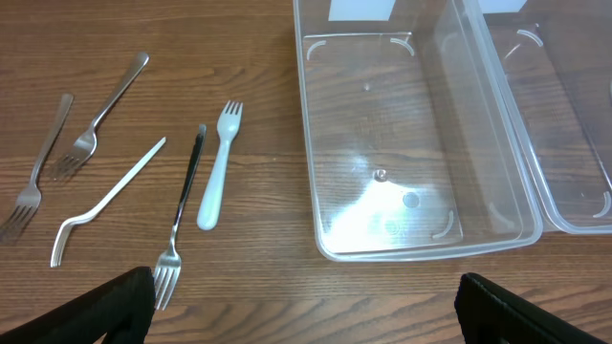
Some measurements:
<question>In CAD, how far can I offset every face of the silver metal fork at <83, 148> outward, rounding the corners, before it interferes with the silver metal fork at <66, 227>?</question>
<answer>approximately 4.9 centimeters</answer>
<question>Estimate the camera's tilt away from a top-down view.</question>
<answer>approximately 20 degrees</answer>
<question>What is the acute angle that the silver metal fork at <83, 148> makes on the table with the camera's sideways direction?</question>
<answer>approximately 71 degrees</answer>
